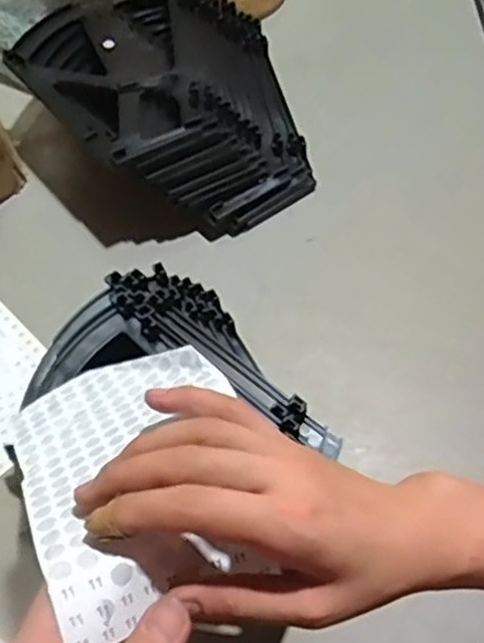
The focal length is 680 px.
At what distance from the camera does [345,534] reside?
0.913 ft

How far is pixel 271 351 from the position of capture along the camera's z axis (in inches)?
25.27

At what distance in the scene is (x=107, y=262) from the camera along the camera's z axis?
704mm

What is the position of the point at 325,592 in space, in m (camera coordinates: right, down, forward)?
(0.036, 0.119, 0.282)

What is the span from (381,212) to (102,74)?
321mm

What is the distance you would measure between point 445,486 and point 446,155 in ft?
1.75

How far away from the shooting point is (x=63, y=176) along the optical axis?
762mm

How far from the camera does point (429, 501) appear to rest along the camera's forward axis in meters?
0.31

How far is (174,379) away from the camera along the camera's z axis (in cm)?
40.1

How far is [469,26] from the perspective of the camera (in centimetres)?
91.0

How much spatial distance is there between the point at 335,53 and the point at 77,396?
67.2 cm

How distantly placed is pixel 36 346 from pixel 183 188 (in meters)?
0.21

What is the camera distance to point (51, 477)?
350 millimetres

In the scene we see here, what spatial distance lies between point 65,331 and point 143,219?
16.0cm

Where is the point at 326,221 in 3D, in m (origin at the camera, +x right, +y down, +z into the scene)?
(0.092, -0.103, 0.771)

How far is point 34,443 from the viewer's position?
0.40m

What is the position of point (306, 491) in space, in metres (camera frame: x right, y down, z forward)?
(0.027, 0.074, 0.282)

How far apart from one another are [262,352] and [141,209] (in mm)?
192
